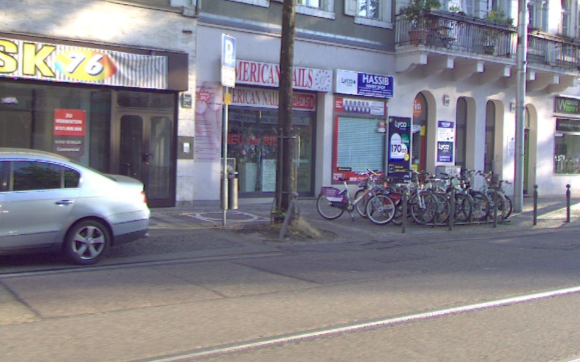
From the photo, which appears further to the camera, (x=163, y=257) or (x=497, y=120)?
(x=497, y=120)

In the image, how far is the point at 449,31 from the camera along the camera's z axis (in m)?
20.7

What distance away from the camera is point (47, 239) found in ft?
25.4

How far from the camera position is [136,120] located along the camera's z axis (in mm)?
15741

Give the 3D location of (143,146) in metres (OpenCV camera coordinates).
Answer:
(-3.38, -0.75, 13.69)

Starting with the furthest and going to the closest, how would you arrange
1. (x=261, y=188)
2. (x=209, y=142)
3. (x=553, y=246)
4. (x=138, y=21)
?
(x=261, y=188) > (x=209, y=142) > (x=138, y=21) > (x=553, y=246)

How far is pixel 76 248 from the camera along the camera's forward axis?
7.96 m

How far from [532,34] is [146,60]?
14.3 metres

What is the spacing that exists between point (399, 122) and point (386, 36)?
258 cm

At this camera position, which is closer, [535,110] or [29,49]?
[29,49]

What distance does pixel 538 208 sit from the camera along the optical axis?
18.1 meters

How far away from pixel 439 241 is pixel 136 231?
559 centimetres

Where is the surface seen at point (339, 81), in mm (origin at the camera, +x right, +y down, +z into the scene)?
(1367, -2728, 17635)

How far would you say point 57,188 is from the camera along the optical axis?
7.74m

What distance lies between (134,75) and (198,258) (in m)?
6.19

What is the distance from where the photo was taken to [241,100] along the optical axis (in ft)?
52.6

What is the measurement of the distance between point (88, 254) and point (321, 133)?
1031 cm

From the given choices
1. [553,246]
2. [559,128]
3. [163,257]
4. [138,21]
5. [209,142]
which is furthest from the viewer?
[559,128]

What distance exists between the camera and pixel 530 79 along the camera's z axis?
23.3 metres

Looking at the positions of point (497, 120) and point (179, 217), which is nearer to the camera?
point (179, 217)

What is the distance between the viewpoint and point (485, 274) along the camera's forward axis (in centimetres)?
802

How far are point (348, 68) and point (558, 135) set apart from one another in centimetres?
1297

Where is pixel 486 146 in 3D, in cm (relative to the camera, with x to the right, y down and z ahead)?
(686, -121, 2278)
